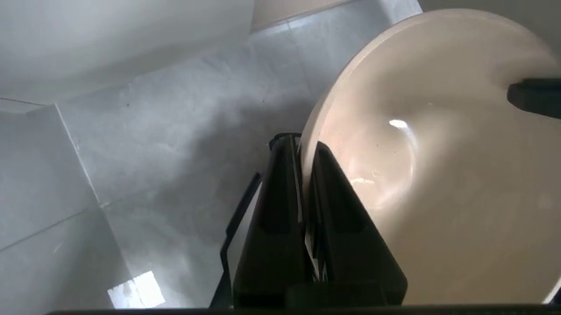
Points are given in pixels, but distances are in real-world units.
The estimated distance from the spot at pixel (100, 271) to the spot at pixel (28, 262) is 186mm.
The spot at pixel (197, 90) lies at a distance from the spot at pixel (32, 267) of about 433mm.
The spot at pixel (197, 90) sits 650mm from the camera.
The camera depth at the spot at pixel (100, 271) is 579mm.
The direct distance between the spot at pixel (146, 108) and the spot at pixel (36, 16) works out to 401mm.
Out of the spot at pixel (28, 262) and the spot at pixel (36, 16), the one further from the camera is the spot at pixel (28, 262).
The camera depth at the spot at pixel (46, 235) is 460mm.
